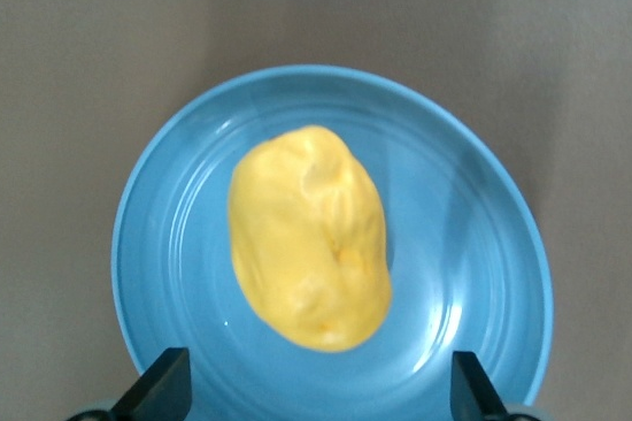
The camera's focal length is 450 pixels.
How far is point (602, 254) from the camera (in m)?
0.18
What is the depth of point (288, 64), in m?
0.20
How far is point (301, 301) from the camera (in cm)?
16.0
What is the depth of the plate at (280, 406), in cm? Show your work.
Real size ≈ 19.3 cm
Edges: (113, 269), (547, 269)
Size in the image = 547 − 113 = 434 px
Distance from the camera = focal length × real size ÷ size in the image = 450 × 19.3 ÷ 434 = 20.0 cm
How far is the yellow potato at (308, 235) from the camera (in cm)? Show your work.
Real size ≈ 8.4 cm
Edges: (298, 130), (319, 350)
Size in the image = √((319 − 298)² + (350 − 130)²) = 221 px
Distance from the camera = focal length × real size ÷ size in the image = 450 × 8.4 ÷ 221 = 17.1 cm
